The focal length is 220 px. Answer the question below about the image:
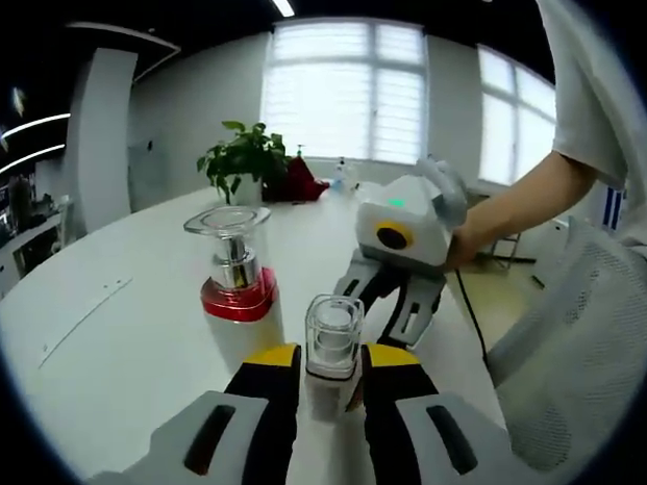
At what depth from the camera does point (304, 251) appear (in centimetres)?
46.7

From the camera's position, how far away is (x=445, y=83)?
1679 millimetres

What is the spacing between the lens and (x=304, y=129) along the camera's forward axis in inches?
84.75

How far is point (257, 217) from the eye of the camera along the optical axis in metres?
0.10

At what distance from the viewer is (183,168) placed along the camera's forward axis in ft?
7.80

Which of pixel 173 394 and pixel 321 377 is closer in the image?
pixel 321 377

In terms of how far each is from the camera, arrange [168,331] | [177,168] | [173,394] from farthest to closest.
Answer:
1. [177,168]
2. [168,331]
3. [173,394]

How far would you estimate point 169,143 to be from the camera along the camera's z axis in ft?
7.41

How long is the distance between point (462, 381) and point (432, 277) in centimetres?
13.0

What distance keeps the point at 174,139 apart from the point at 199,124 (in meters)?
0.47

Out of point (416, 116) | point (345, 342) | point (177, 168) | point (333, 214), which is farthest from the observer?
point (177, 168)

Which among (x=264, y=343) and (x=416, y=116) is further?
(x=416, y=116)

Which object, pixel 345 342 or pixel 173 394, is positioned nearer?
pixel 345 342

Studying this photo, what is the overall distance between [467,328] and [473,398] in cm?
11.6

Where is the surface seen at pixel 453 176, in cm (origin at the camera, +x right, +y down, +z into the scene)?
(9.6, -4.9, 13.9)

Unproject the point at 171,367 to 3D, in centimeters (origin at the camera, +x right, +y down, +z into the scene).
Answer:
(-16.8, 13.5, 17.0)

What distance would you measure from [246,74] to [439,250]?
2819 mm

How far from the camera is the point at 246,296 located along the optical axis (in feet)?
0.33

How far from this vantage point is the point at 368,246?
0.593 ft

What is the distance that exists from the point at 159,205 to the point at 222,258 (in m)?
1.15

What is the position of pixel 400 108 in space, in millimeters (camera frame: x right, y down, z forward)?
(801, -1419, 1930)

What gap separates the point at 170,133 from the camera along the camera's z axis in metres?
2.21

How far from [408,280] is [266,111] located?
100.20 inches
